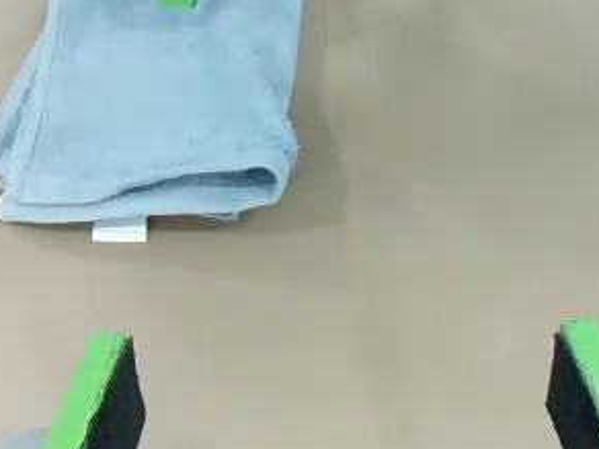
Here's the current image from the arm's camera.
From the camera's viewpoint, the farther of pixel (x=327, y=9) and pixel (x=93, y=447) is pixel (x=327, y=9).
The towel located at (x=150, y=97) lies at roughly 44.5 centimeters from the camera.
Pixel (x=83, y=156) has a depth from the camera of 42.8 centimeters.
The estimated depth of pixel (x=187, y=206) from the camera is 41.2 centimeters.
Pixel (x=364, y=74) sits 45.6 centimeters from the camera.
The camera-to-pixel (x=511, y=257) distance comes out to 40.1 centimeters.
